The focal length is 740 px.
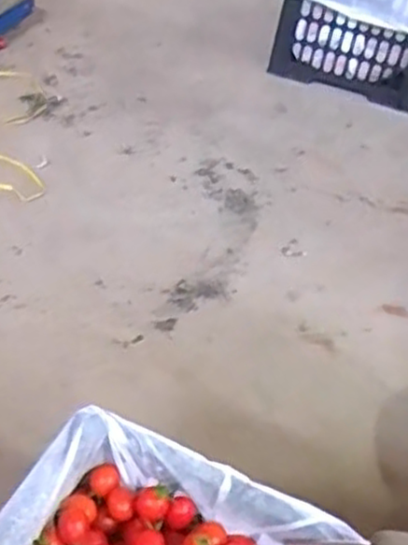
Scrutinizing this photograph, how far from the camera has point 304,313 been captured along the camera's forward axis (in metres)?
1.141

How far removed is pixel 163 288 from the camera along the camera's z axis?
1131mm

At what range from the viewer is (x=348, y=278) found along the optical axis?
1.207 m

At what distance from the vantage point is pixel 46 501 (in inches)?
22.71

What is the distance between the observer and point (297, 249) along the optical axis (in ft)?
4.054

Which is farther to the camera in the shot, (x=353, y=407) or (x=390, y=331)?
(x=390, y=331)

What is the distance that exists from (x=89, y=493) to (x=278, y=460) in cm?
37.3

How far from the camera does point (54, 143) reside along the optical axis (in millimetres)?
1360

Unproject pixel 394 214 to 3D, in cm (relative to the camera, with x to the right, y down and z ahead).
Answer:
(33.9, -10.5, 133.2)

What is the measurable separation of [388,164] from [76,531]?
1047 millimetres

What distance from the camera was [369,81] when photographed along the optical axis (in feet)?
5.176

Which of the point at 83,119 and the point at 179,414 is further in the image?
the point at 83,119

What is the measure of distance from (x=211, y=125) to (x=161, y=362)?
607 mm

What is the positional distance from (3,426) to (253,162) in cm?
71.3

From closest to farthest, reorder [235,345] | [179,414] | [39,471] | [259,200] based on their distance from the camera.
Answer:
[39,471] < [179,414] < [235,345] < [259,200]

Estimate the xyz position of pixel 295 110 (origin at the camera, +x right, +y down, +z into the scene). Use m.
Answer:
(0.193, -0.343, 1.551)

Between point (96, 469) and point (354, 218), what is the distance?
2.627 ft

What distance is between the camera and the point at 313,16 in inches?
60.58

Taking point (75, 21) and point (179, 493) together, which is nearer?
point (179, 493)

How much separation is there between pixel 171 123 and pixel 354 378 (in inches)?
25.56

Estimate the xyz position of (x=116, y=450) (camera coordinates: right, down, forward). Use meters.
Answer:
(-0.074, 0.148, 0.626)

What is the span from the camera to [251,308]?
113.0 cm

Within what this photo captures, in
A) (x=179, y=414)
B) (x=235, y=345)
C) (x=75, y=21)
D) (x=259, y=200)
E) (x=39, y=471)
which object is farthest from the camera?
(x=75, y=21)
